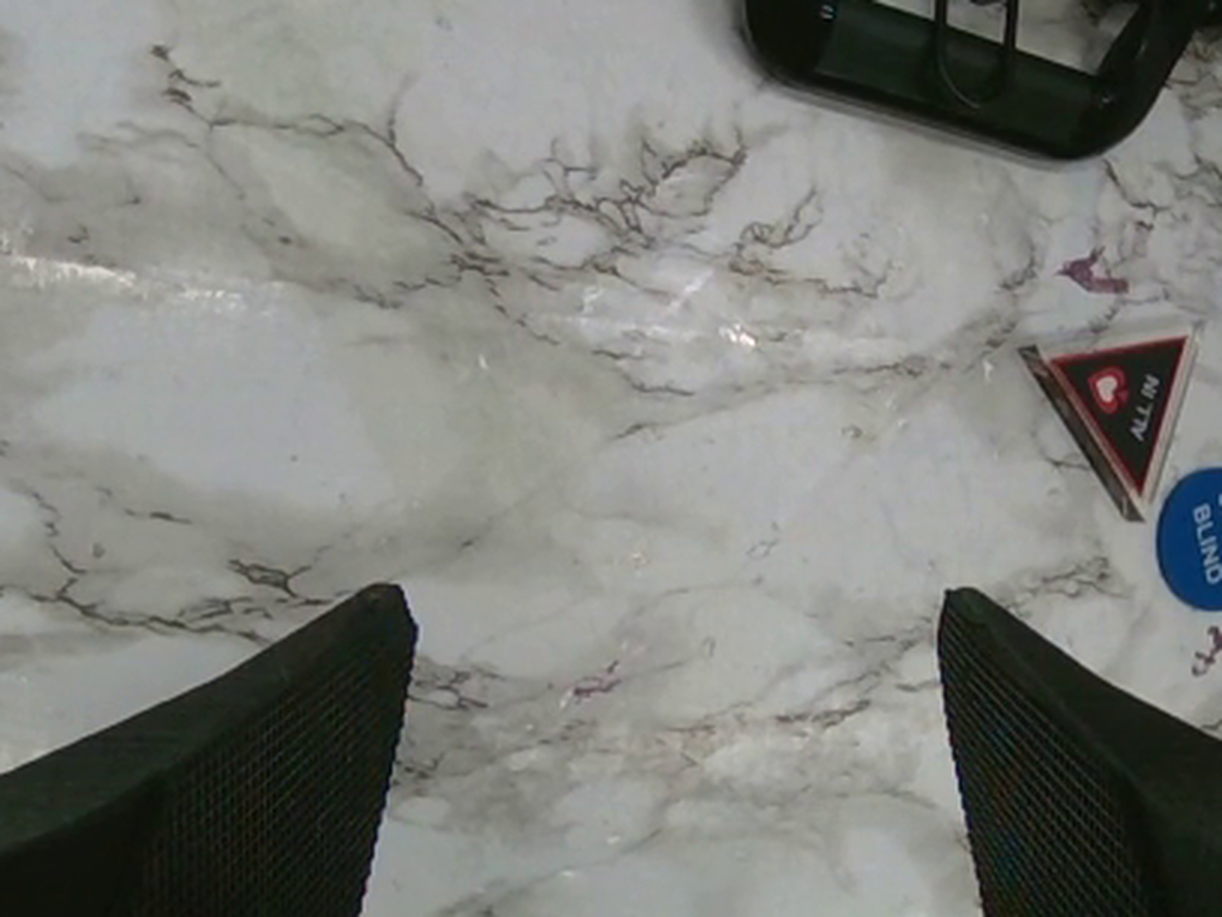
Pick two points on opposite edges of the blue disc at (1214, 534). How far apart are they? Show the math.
Actual size: about 4.8 cm
Edges: (1214, 468), (1214, 609)
Size in the image = 609 - 468 = 141 px
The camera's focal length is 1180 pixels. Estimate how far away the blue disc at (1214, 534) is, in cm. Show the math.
Distance = focal length * actual size / size in the image = 1180 * 4.8 / 141 = 40.2 cm
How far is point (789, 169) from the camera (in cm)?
33.3
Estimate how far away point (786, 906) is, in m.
0.337
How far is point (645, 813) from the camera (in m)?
0.319
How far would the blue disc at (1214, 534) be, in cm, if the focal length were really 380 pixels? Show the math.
Distance = focal length * actual size / size in the image = 380 * 4.8 / 141 = 12.9 cm
